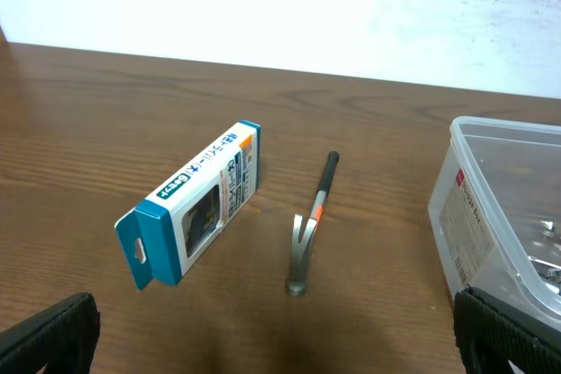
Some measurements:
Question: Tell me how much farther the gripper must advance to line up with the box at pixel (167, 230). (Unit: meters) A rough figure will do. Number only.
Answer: 0.12

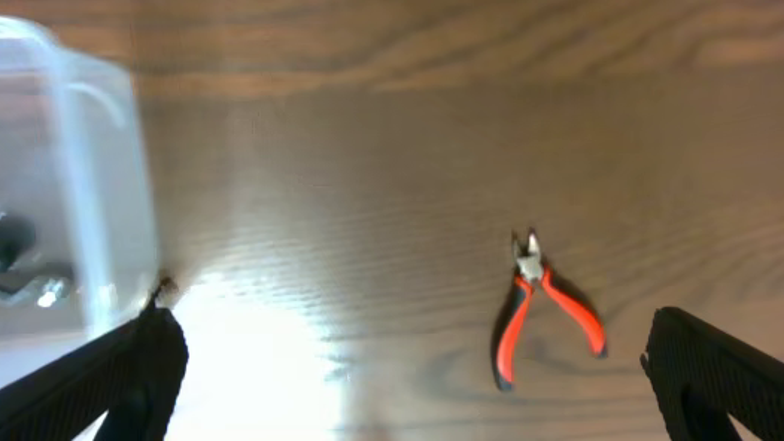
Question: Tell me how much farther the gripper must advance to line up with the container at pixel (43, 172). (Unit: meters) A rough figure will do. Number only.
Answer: 0.18

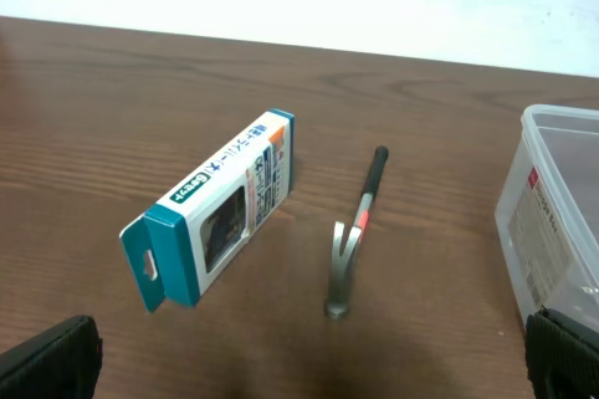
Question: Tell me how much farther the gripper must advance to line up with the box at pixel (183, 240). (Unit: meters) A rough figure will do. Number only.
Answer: 0.12

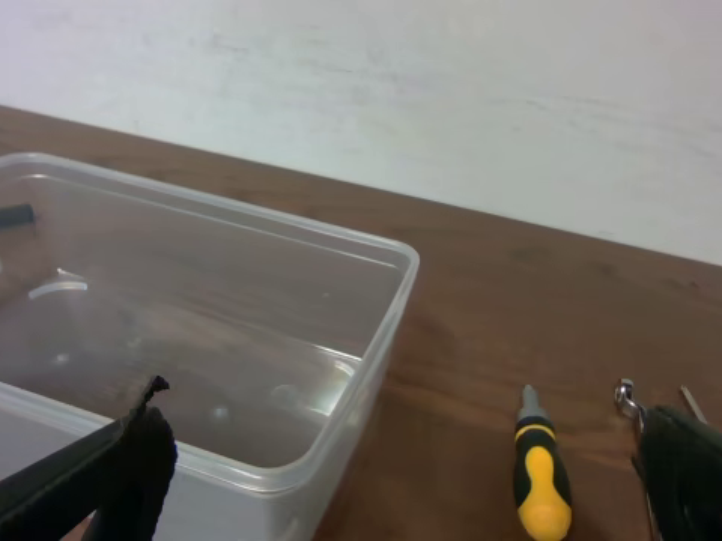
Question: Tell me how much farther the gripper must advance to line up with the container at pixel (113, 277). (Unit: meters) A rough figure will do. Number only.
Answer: 0.27

